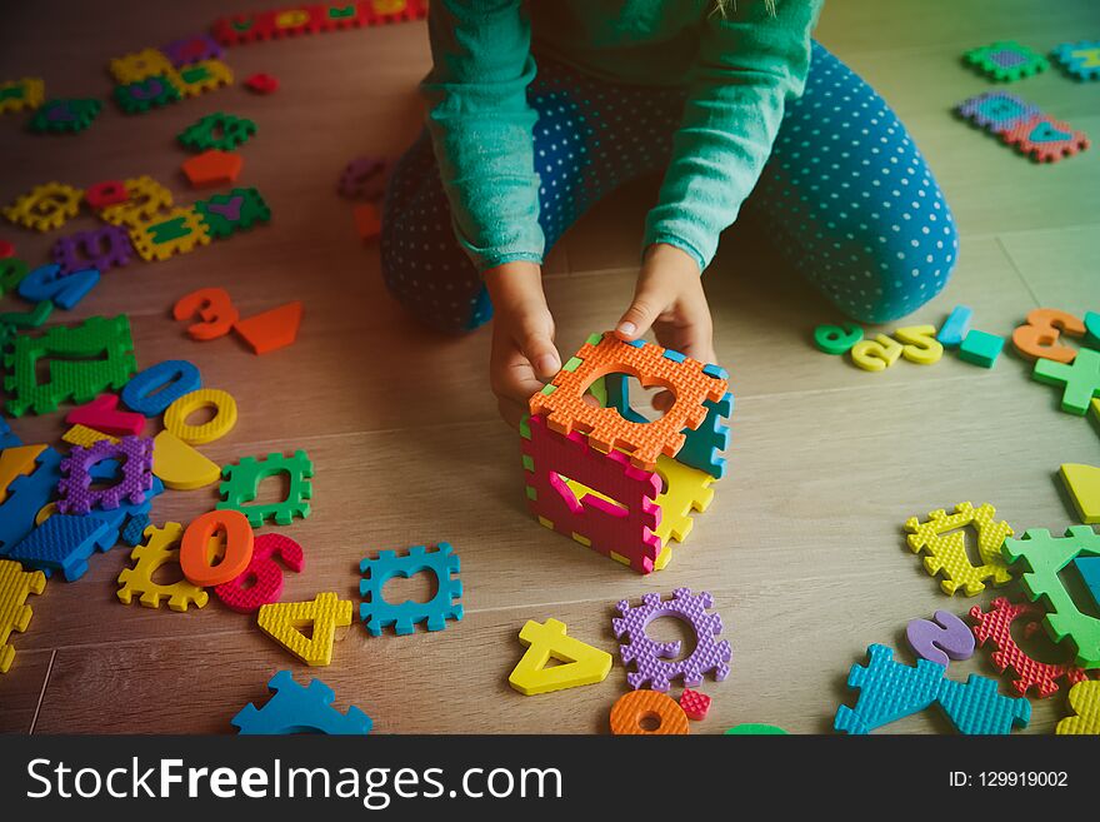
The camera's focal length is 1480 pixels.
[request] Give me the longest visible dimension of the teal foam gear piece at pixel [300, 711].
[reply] roughly 3.4 in
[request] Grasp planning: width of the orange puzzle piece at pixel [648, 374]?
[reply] roughly 3.3 in
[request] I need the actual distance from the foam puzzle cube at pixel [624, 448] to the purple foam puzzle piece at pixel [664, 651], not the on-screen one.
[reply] roughly 5.9 in
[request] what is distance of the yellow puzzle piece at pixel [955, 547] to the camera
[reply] roughly 41.7 in
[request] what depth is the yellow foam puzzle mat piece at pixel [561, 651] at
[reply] roughly 40.2 in
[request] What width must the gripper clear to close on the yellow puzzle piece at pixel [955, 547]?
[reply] roughly 3.3 in
